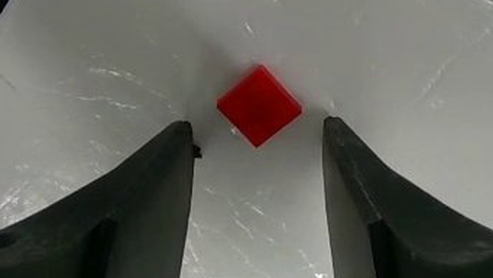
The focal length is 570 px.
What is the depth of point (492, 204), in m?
0.162
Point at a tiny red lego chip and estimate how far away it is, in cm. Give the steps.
Location: (260, 107)
Opposite edges: (238, 84), (279, 129)
Apparent size = √((279 - 238)² + (129 - 84)²) = 61 px
Physical size ≈ 1.6 cm
Depth = focal length × physical size / apparent size = 570 × 1.6 / 61 = 15.0 cm
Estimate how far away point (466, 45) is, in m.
0.149
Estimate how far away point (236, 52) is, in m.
0.147
